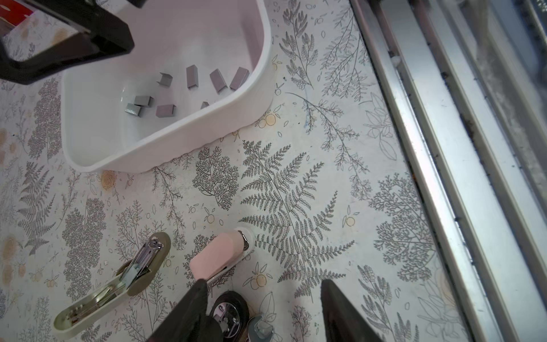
Query: Need the closer of the spot at pixel (165, 280) and the spot at pixel (242, 238) to the camera.
Result: The spot at pixel (242, 238)
Query: What's the length of the vector from the spot at pixel (291, 127) to the spot at pixel (218, 68)? Round it. Write numbers in words.
Result: Twelve centimetres
Query: The spot at pixel (246, 231) is how far from the spot at pixel (429, 85)? Round it. Write numbers in words.
Result: Twenty-one centimetres
Query: Out of the spot at pixel (323, 300) and the spot at pixel (291, 127), which one is the farther away?
Result: The spot at pixel (291, 127)
Query: For the spot at pixel (246, 231) and the spot at pixel (218, 68), whose distance to the camera is larger?
Result: The spot at pixel (218, 68)
Query: How far away from the viewer does the spot at pixel (429, 85) sit? Round it. Write numbers in words.
Result: Seventeen centimetres
